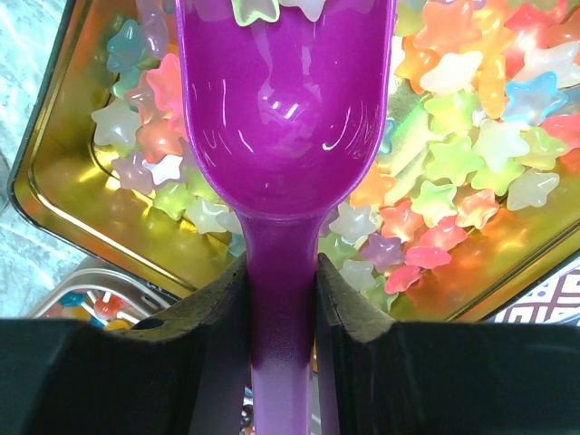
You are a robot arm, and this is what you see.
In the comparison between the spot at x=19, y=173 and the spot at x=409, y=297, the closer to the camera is the spot at x=19, y=173.
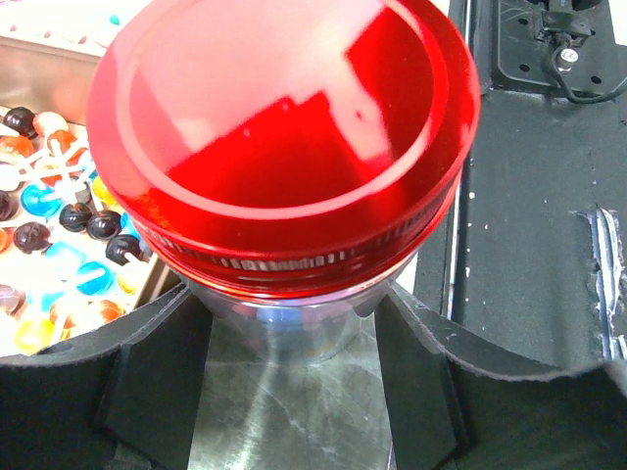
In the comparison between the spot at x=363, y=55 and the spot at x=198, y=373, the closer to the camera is the spot at x=363, y=55.
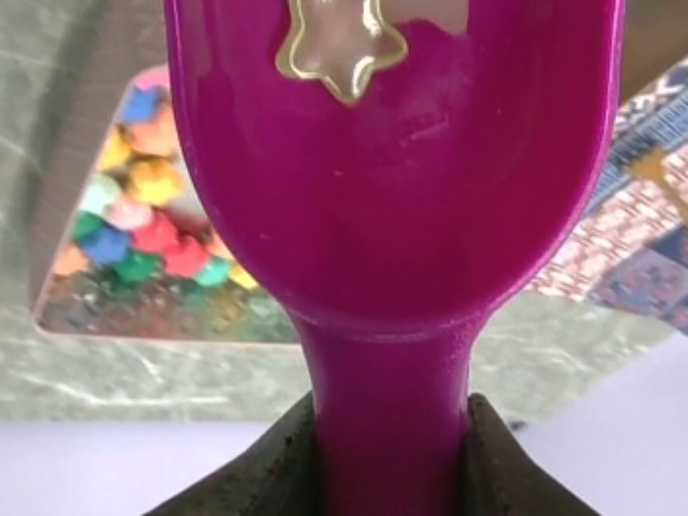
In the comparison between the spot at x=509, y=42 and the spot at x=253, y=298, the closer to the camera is the spot at x=509, y=42.
